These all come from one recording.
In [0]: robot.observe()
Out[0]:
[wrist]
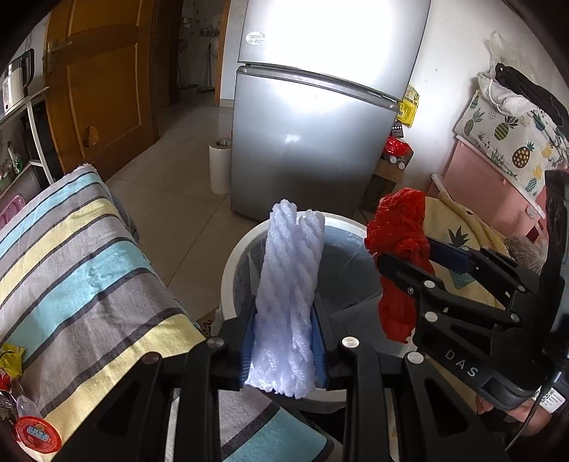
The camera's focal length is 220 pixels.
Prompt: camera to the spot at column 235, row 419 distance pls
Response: 10.4 cm

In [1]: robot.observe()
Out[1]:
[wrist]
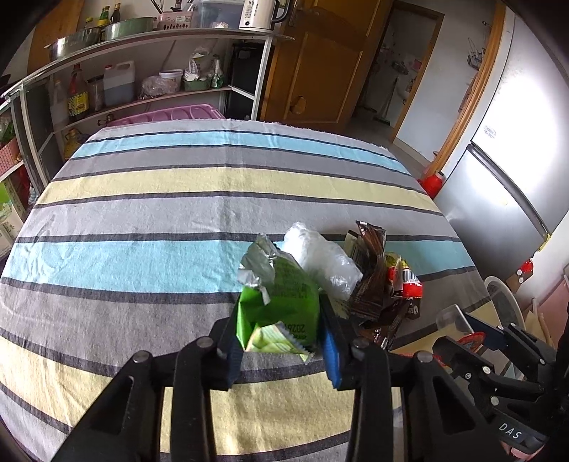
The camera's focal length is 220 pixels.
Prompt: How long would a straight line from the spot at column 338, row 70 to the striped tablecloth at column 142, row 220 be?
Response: 144.2 cm

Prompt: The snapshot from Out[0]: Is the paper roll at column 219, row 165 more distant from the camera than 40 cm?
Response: yes

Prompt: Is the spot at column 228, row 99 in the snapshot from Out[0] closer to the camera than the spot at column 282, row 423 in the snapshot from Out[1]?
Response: no

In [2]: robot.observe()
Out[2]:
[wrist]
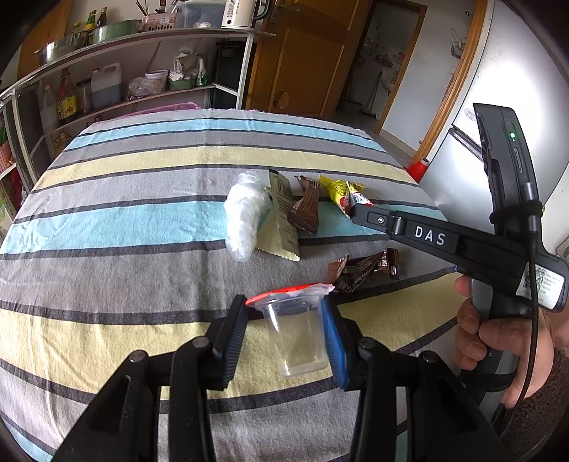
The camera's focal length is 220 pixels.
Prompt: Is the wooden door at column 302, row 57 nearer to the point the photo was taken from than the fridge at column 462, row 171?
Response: no

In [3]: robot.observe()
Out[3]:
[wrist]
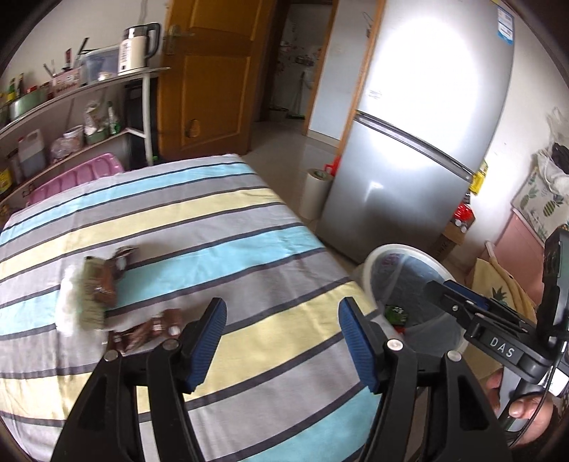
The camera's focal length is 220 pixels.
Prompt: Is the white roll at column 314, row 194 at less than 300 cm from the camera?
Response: yes

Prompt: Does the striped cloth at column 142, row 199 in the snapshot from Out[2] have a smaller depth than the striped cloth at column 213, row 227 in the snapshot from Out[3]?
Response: yes

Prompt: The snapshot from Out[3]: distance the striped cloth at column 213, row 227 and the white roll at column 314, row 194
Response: 86.6 cm

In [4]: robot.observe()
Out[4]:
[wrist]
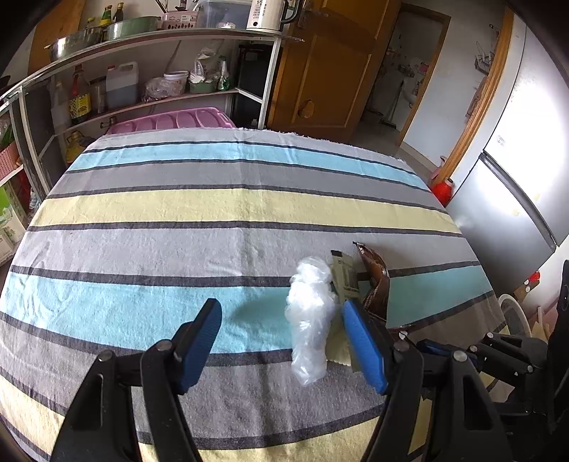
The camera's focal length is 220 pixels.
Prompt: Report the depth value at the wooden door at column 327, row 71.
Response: 92.2 cm

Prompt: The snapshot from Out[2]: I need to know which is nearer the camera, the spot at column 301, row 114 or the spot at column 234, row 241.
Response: the spot at column 234, row 241

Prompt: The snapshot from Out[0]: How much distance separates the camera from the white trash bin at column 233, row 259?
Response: 23.4 cm

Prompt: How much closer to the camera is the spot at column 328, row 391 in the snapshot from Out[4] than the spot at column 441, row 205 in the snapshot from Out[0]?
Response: 41.6 cm

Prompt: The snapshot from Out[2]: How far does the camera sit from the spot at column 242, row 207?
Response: 14.2 cm

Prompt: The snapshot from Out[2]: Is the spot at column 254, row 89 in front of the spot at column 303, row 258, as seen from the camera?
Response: no

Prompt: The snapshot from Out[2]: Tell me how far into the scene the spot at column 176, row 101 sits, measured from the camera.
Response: 88.7 cm

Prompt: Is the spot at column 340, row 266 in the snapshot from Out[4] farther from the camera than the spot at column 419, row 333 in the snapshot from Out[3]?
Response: no

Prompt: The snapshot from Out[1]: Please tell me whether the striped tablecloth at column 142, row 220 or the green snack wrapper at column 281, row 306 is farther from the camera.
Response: the striped tablecloth

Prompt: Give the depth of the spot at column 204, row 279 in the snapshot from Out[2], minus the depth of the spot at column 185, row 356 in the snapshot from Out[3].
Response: 6.3 cm

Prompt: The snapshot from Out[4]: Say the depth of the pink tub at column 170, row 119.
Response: 72.0 cm

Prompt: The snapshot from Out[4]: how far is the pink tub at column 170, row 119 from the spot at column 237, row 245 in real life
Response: 87.7 cm

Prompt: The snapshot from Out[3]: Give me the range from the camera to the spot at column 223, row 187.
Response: 33.4 cm

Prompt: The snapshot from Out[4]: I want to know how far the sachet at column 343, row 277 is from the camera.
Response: 13.6 cm

